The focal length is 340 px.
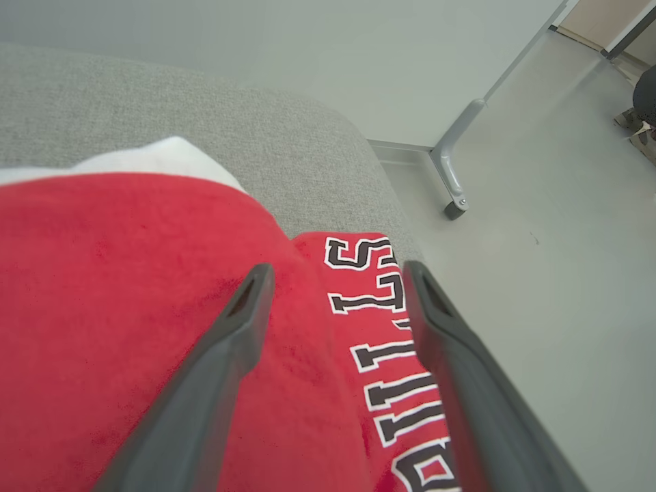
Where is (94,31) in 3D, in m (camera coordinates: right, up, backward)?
(-0.339, 0.312, -0.471)

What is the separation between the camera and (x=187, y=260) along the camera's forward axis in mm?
110

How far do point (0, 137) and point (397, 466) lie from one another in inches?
10.36

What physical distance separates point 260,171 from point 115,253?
15.5 centimetres

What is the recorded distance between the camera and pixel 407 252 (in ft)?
0.805

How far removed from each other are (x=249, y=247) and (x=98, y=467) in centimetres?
7.6

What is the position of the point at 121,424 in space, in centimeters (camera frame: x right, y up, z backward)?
(-5.4, -4.7, -8.7)

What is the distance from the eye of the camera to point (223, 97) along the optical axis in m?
0.279

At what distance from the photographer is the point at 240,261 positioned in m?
0.122

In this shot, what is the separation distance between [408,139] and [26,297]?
86.1 cm

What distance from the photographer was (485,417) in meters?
0.061

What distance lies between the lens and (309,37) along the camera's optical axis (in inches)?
22.26

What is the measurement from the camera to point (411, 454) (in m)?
0.152

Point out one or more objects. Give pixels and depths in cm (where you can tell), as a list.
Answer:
- caster (455, 210)
- garment (59, 307): 8.8 cm

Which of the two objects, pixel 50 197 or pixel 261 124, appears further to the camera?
pixel 261 124

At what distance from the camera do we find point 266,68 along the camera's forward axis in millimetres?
593

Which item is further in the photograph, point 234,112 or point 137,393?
point 234,112

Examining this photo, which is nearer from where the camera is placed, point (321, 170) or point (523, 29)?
point (321, 170)
